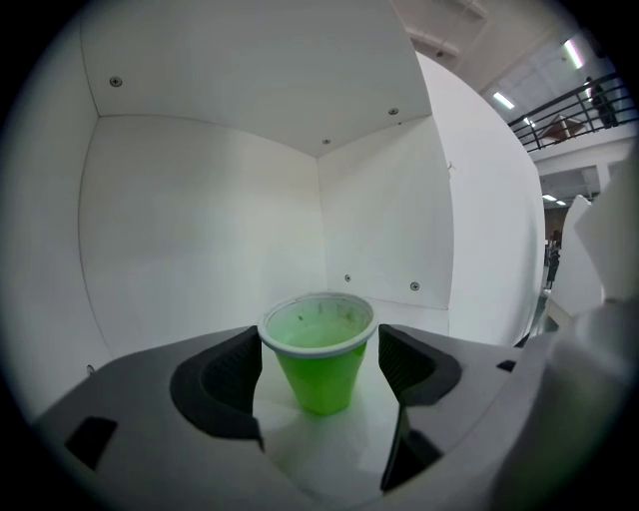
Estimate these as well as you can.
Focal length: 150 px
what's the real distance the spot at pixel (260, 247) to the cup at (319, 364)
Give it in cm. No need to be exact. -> Approximately 19 centimeters
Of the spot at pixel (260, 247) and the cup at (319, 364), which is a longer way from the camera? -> The spot at pixel (260, 247)
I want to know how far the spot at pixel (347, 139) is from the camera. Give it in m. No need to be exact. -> Approximately 0.24 meters
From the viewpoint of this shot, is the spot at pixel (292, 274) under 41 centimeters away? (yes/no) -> Yes
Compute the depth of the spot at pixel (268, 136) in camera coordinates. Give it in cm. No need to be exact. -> Approximately 21 centimeters
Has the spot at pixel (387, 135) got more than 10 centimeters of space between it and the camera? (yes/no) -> Yes
